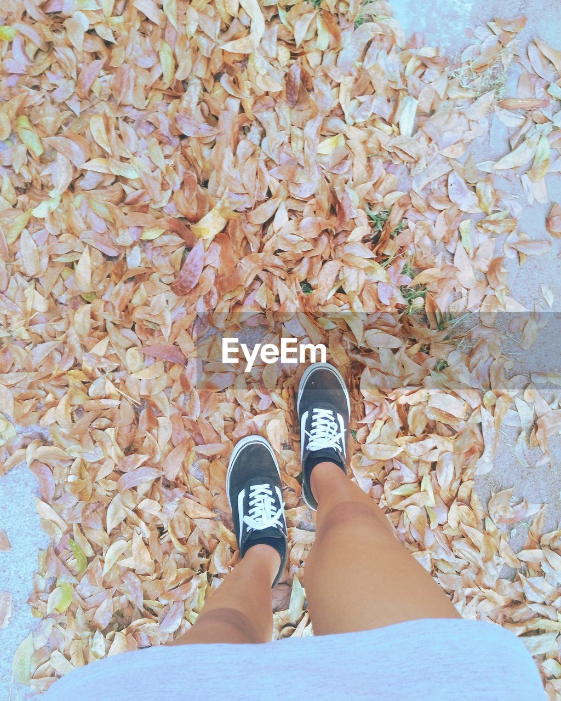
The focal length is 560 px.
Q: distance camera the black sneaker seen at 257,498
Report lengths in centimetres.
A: approximately 94.8 centimetres
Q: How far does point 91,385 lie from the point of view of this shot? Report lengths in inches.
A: approximately 37.2 inches
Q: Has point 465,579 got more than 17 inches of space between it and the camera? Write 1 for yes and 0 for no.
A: 1
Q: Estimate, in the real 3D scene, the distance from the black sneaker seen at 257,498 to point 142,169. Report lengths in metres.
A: approximately 0.587 metres
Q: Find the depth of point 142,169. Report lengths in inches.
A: approximately 37.0 inches
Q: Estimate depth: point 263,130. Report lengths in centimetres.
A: approximately 96.0 centimetres
